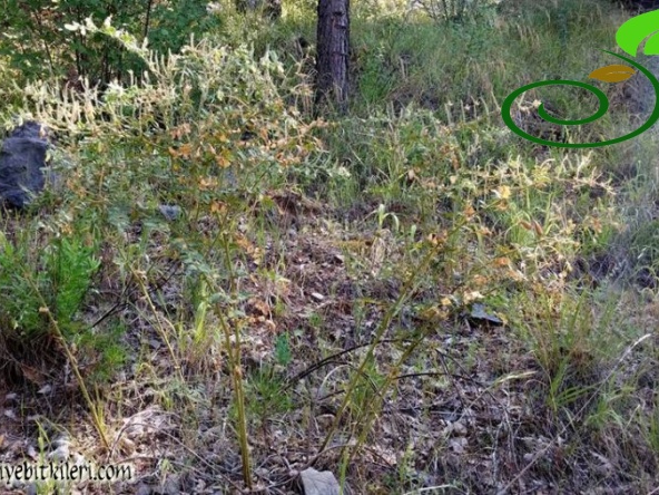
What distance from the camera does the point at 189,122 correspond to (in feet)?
8.03

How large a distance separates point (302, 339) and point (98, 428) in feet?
3.29

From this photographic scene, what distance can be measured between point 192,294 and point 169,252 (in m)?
0.97

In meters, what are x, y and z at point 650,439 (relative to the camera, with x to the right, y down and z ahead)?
(1.16, 0.69, 2.90)

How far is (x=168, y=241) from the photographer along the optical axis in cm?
234

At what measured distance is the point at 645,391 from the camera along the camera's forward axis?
316 cm

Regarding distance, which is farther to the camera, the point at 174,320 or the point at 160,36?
the point at 160,36

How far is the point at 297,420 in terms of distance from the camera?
290 cm

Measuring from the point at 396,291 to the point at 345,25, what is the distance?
8.20 ft

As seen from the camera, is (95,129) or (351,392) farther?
(351,392)

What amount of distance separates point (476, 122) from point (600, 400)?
1.26 metres

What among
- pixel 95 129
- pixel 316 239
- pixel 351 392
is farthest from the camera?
pixel 316 239

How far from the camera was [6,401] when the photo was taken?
111 inches

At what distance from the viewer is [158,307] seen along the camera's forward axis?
337 cm

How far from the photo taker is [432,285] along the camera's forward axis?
3.43 meters

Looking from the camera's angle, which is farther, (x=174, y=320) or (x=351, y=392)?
(x=174, y=320)

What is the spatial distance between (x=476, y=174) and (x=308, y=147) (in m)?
0.53

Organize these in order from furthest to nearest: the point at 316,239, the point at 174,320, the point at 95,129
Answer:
the point at 316,239 > the point at 174,320 > the point at 95,129

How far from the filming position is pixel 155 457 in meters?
2.68

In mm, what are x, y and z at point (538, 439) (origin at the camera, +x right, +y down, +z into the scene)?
(777, 717, 2981)

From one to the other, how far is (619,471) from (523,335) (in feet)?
2.17

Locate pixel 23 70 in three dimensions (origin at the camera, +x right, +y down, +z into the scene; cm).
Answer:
(-185, -107, 468)

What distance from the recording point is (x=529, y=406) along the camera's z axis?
122 inches
